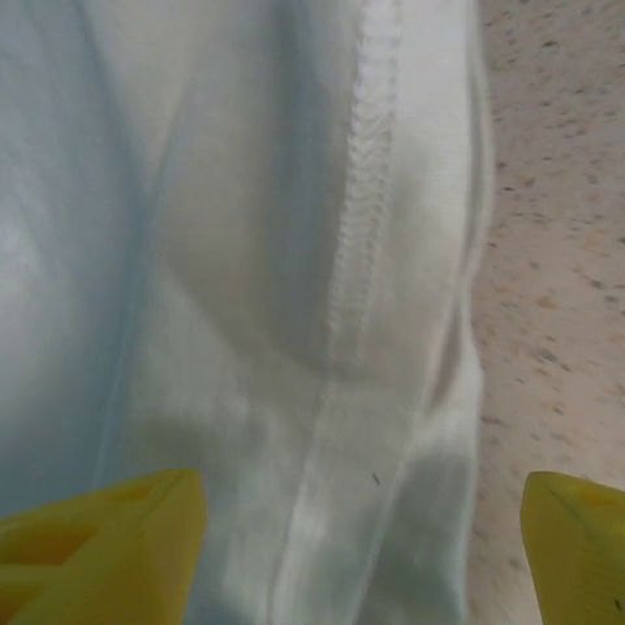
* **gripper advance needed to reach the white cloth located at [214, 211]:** 4 in
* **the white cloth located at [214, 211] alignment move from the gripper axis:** left 2 in, up 1 in
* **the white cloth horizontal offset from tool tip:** left 2 in
